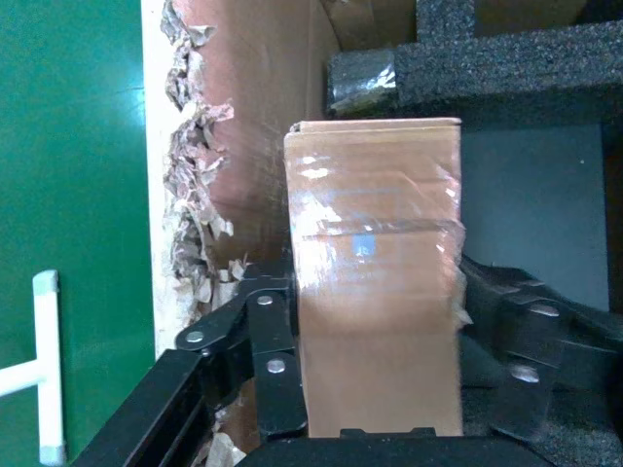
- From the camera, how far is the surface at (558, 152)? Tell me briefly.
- About 363 millimetres from the camera.
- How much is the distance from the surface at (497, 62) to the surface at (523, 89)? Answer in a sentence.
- My estimate is 24 millimetres.
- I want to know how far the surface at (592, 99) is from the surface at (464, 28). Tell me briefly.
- About 104 millimetres.
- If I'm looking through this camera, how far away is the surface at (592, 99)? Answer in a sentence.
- It's about 287 millimetres away.
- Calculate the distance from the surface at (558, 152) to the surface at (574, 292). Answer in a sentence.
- My estimate is 126 millimetres.
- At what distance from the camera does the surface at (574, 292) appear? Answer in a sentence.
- It's 362 millimetres away.
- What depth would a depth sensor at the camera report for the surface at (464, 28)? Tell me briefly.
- Looks like 285 millimetres.
